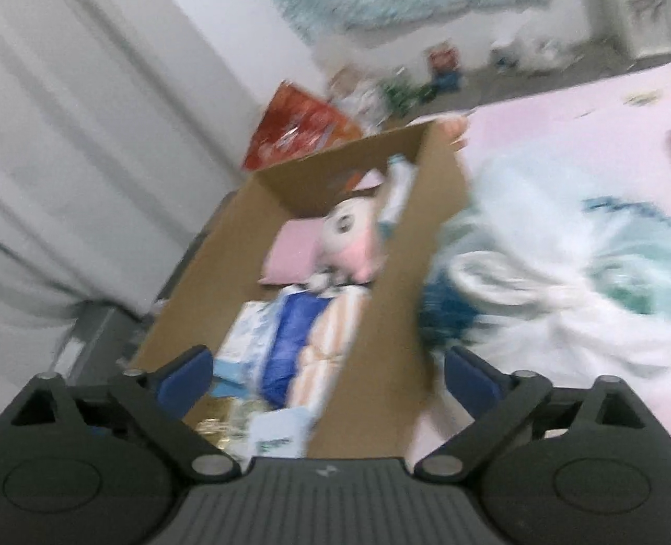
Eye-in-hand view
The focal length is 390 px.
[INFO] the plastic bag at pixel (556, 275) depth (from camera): 8.6 in
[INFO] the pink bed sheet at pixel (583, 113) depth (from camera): 16.5 in
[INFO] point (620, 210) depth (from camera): 9.1 in
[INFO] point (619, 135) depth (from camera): 14.3 in
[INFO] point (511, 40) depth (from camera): 53.6 in
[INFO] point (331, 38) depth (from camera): 65.5 in
